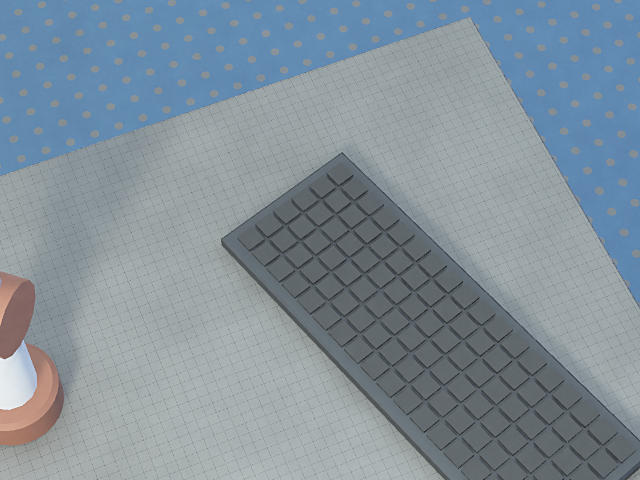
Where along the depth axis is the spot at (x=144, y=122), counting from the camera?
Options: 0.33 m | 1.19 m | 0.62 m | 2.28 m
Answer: 2.28 m
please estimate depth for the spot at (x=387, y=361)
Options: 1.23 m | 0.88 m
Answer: 1.23 m
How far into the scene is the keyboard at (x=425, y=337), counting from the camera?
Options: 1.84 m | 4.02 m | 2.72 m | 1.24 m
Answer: 1.24 m
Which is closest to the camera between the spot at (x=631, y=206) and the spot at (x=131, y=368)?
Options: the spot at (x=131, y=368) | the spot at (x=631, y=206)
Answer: the spot at (x=131, y=368)
